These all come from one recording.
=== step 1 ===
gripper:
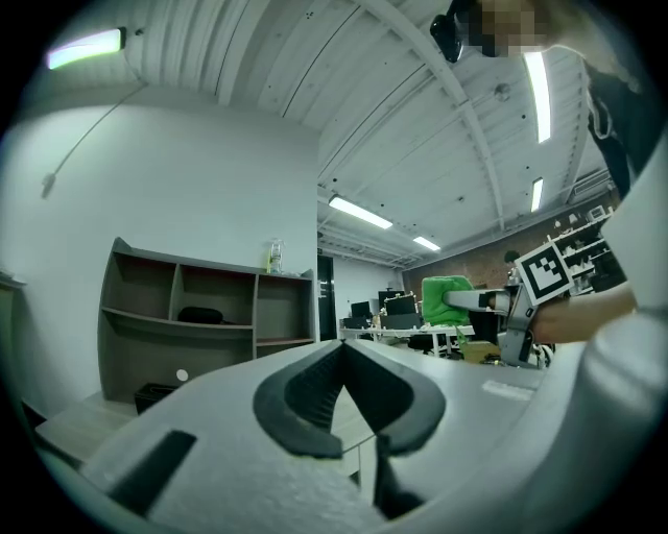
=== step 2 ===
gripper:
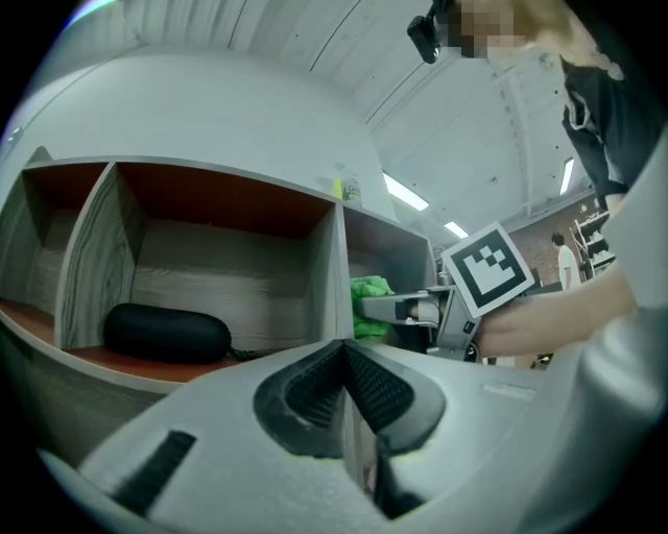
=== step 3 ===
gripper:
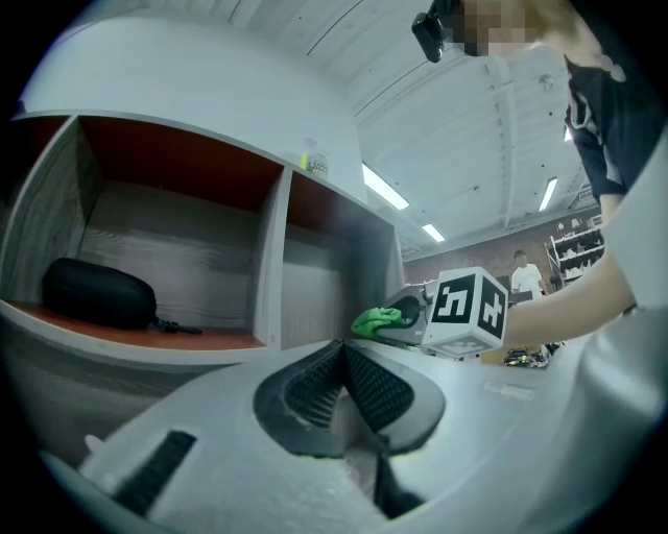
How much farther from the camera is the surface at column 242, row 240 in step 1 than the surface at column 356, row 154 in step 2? 0.17 meters.
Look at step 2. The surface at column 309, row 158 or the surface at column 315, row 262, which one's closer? The surface at column 315, row 262.
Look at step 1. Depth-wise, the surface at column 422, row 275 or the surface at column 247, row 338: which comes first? The surface at column 247, row 338.
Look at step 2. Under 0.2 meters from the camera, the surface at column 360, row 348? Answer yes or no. Yes.
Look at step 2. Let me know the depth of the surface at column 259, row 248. 0.27 meters.
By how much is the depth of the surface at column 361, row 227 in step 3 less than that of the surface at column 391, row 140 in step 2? 1.16 meters.
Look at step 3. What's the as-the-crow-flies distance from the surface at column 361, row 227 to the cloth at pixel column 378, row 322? 0.20 meters.
